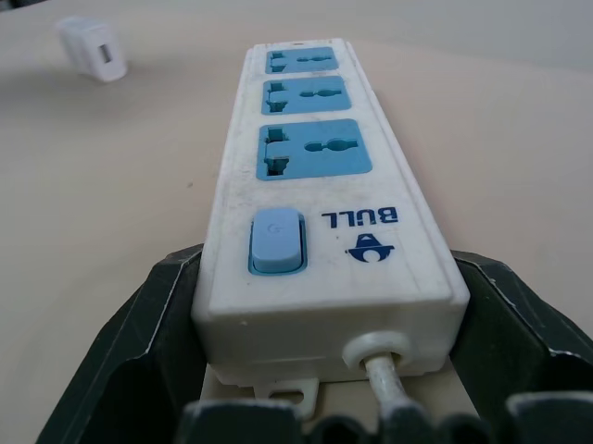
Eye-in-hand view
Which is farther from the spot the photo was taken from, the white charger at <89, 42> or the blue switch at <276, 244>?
The white charger
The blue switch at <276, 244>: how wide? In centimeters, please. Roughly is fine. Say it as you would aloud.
One centimetre
